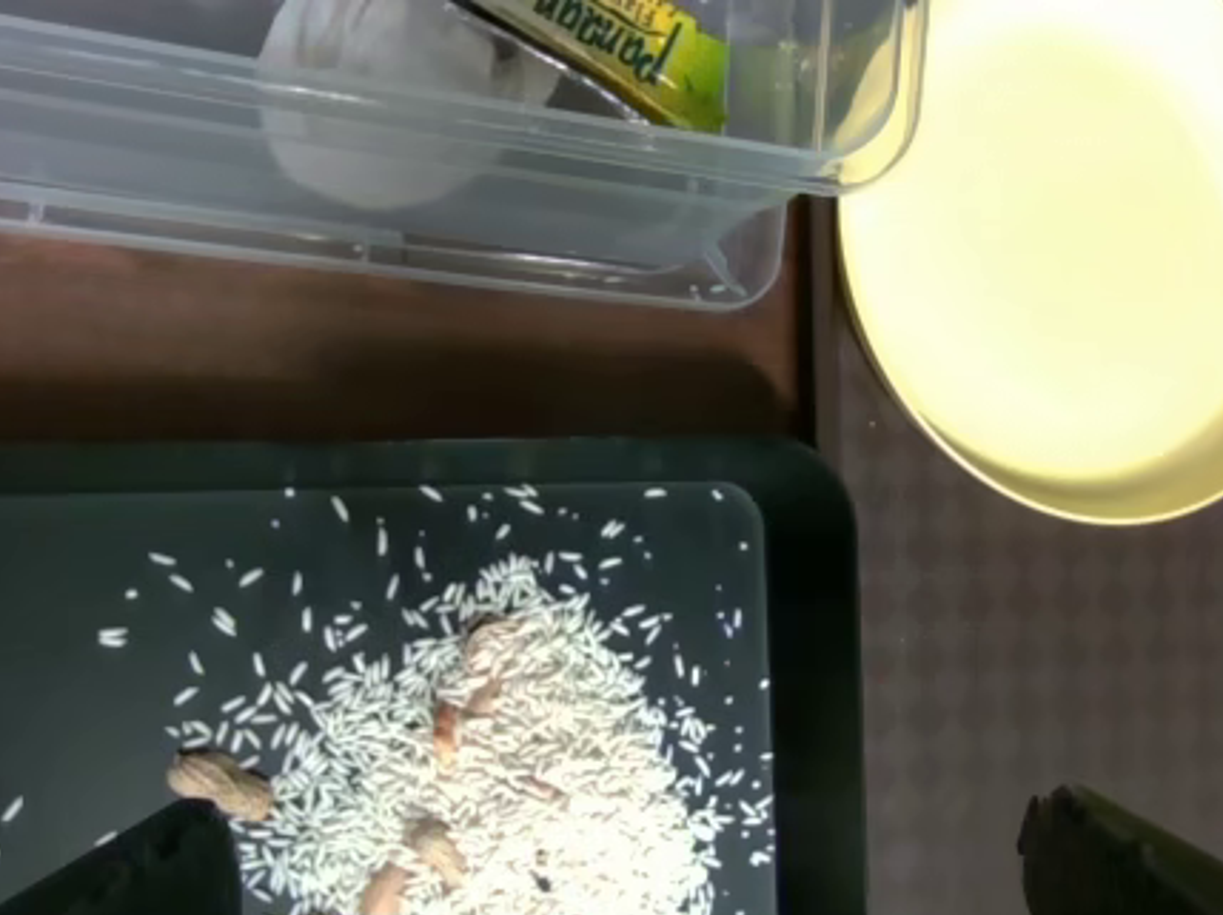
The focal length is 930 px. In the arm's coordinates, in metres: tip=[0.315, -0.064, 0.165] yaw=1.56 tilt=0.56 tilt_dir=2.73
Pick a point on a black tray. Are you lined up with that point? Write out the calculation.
Black tray: at (802, 716)
Spot straight below the gripper: (472, 670)
Gap right in the image ≈ 0.097 m
Gap up in the image ≈ -0.014 m
Image right, in the arm's axes = (cos(yaw), sin(yaw)) = (cos(1.56), sin(1.56)) = (0.011, 1.000)
Image up, in the arm's axes = (-sin(yaw), cos(yaw)) = (-1.000, 0.011)
Move = gap right × image right + gap up × image up = 0.097 × (0.011, 1.000) + (-0.014) × (-1.000, 0.011) = (0.015, 0.097) m
Goal = tip + move = (0.315, -0.064) + (0.015, 0.097) = (0.330, 0.033) m
Distance to move = √(0.015² + 0.097²) = 0.098 m
Lined up (within 0.02 m)? 0.098 ≥ 0.02, so no
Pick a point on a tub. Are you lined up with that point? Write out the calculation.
Tub: at (135, 172)
Spot straight below the gripper: (472, 670)
Gap right in the image ≈ -0.085 m
Gap up in the image ≈ 0.122 m
Image right, in the arm's axes = (cos(yaw), sin(yaw)) = (cos(1.56), sin(1.56)) = (0.011, 1.000)
Image up, in the arm's axes = (-sin(yaw), cos(yaw)) = (-1.000, 0.011)
Move = gap right × image right + gap up × image up = -0.085 × (0.011, 1.000) + 0.122 × (-1.000, 0.011) = (-0.123, -0.084) m
Goal = tip + move = (0.315, -0.064) + (-0.123, -0.084) = (0.192, -0.148) m
Distance to move = √((-0.123)² + (-0.084)²) = 0.149 m
Lined up (within 0.02 m)? 0.149 ≥ 0.02, so no
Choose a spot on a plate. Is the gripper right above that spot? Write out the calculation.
Plate: at (1101, 260)
Spot straight below the gripper: (472, 670)
Gap right in the image ≈ 0.208 m
Gap up in the image ≈ 0.135 m
Image right, in the arm's axes = (cos(yaw), sin(yaw)) = (cos(1.56), sin(1.56)) = (0.011, 1.000)
Image up, in the arm's axes = (-sin(yaw), cos(yaw)) = (-1.000, 0.011)
Move = gap right × image right + gap up × image up = 0.208 × (0.011, 1.000) + 0.135 × (-1.000, 0.011) = (-0.133, 0.209) m
Goal = tip + move = (0.315, -0.064) + (-0.133, 0.209) = (0.182, 0.145) m
Distance to move = √((-0.133)² + 0.209²) = 0.248 m
Lined up (within 0.02 m)? 0.248 ≥ 0.02, so no
